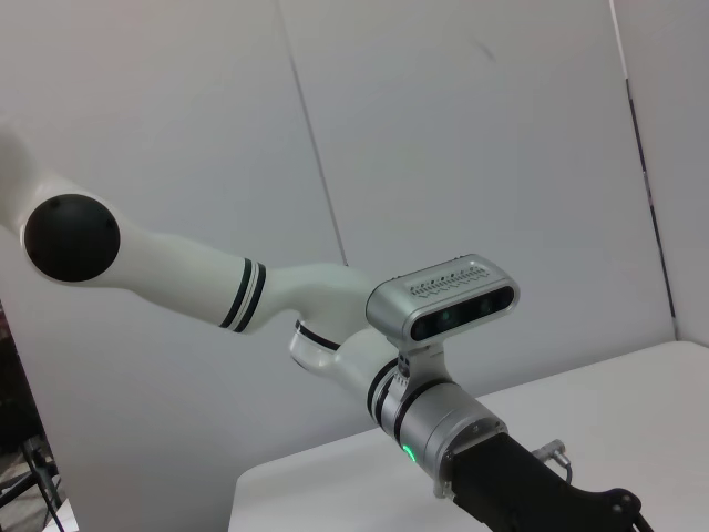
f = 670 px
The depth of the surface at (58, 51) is 30.8 inches.
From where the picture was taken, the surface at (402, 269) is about 34.1 inches away.
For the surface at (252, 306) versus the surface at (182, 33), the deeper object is the surface at (182, 33).
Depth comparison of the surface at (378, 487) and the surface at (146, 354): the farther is the surface at (146, 354).
